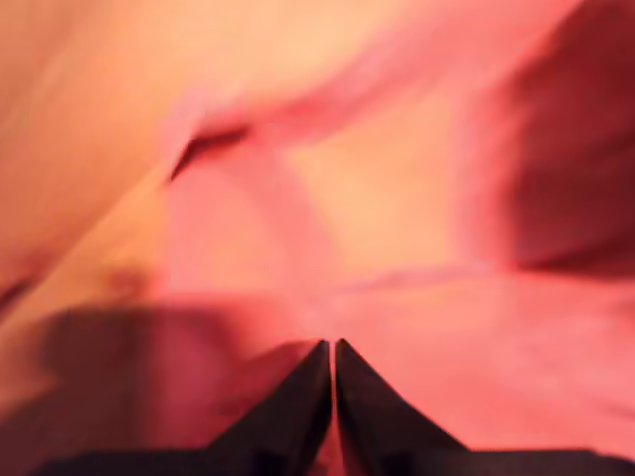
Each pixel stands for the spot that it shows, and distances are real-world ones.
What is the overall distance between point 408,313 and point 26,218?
0.144 meters

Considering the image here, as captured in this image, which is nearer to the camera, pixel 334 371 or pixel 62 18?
pixel 334 371

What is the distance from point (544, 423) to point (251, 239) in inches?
4.66

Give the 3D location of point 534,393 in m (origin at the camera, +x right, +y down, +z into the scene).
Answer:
(0.073, 0.053, 0.163)

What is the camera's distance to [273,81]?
174mm

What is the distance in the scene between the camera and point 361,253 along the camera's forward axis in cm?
17.0

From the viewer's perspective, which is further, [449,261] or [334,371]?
[449,261]

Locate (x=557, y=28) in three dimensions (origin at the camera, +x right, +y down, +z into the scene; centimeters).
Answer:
(8.1, -7.1, 16.6)

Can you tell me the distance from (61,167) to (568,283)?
18.4 cm

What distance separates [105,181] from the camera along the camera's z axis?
0.180 meters

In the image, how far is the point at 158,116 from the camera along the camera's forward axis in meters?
0.178

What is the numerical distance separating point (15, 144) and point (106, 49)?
4.9 cm

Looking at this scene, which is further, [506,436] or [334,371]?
[506,436]

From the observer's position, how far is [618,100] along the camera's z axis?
16.5 centimetres

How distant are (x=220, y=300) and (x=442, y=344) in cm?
7.9

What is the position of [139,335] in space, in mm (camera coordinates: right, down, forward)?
(-64, 35, 174)

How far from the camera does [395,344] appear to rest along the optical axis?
0.167 metres

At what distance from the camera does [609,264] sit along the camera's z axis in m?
0.164

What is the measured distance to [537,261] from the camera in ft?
0.543

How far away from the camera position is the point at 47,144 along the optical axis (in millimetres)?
182

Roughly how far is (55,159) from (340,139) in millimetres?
105
